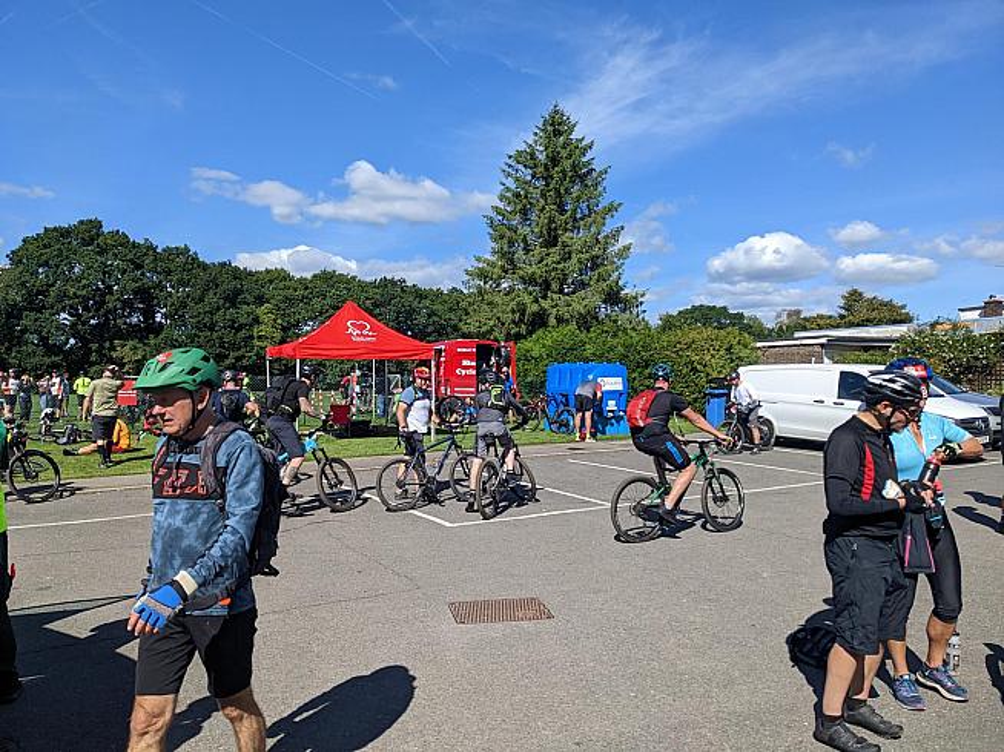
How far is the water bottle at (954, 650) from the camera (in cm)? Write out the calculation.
Edges: (954, 632), (952, 672)
Physical size ≈ 22.9 cm
Size in the image = sqrt((954 - 952)^2 + (672 - 632)^2) = 40 px
Focal length ≈ 810 px
Depth = focal length * physical size / size in the image = 810 * 22.9 / 40 = 463.7 cm
